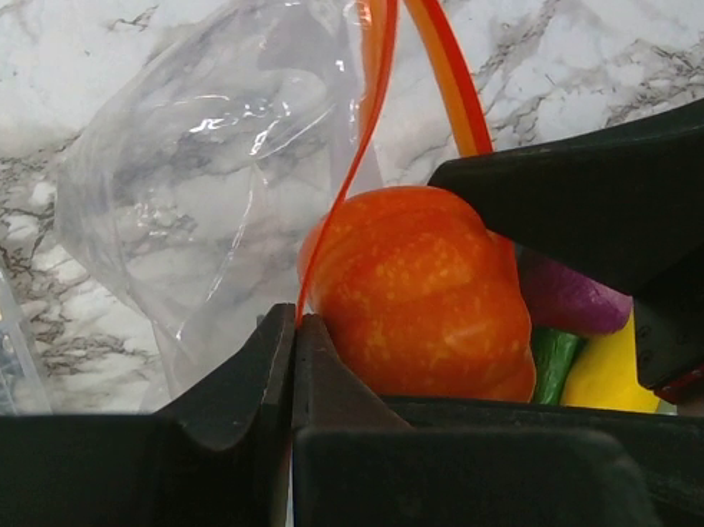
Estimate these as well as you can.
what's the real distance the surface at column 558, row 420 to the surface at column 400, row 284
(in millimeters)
54 mm.
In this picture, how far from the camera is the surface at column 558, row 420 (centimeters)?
10.0 cm.
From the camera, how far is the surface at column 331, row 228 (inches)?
6.5 in.
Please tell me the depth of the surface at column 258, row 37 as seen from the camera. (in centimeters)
36.2 cm.
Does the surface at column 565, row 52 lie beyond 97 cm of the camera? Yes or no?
No.
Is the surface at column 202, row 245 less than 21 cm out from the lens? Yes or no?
No.
